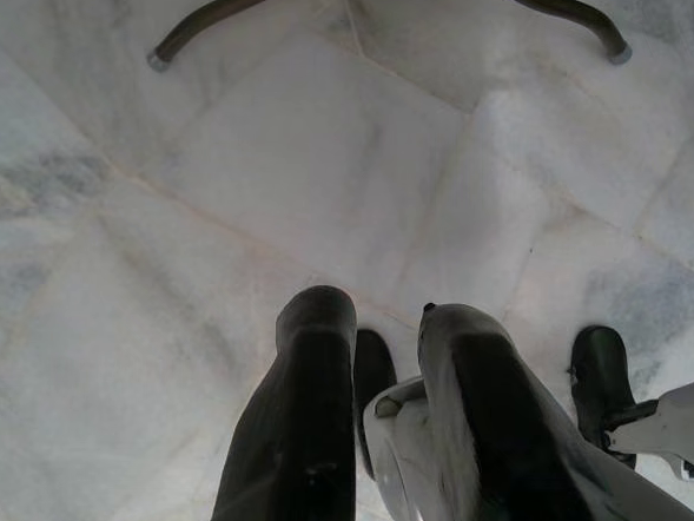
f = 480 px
Q1. Using depth, how far is the tiled floor @ 141,219 from the spot at 112,450, in cm?
A1. 30.0 centimetres.

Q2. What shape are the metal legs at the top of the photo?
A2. Curved tubes

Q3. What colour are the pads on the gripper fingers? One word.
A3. Black

Q4. So how far away from us is the tiled floor @ 141,219 in this picture, in cm?
A4. 61.6 centimetres.

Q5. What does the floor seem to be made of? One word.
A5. Marble

